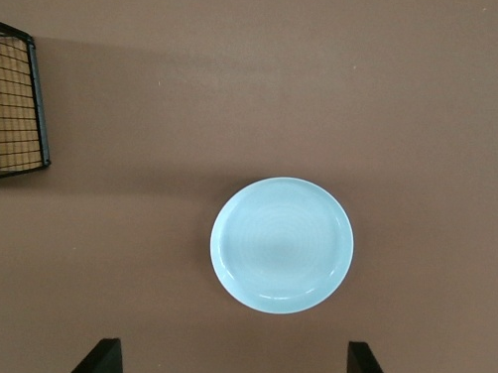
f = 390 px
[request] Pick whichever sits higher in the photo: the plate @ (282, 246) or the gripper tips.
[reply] The plate @ (282, 246)
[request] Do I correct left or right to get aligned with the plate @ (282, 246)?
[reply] Right
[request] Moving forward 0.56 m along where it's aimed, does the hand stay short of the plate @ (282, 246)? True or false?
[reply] False
